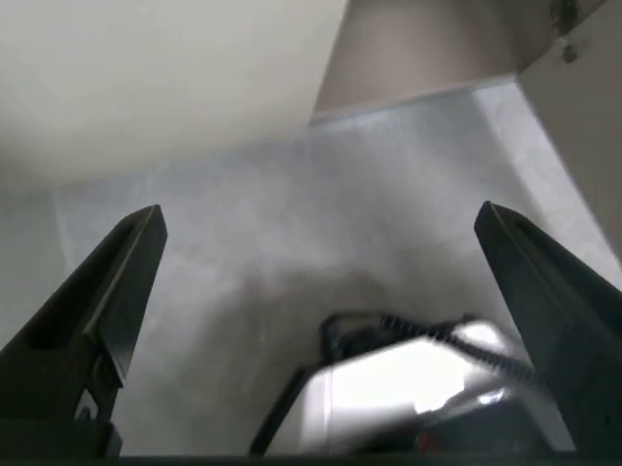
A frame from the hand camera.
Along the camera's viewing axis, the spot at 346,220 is 30.5 inches out.
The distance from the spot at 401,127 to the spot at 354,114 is 3.7 inches.
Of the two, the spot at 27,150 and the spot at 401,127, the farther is the spot at 401,127.
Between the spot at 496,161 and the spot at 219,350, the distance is 25.0 inches.
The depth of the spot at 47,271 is 23.3 inches.
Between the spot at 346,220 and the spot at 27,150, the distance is 19.7 inches.
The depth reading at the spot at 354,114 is 32.2 inches.
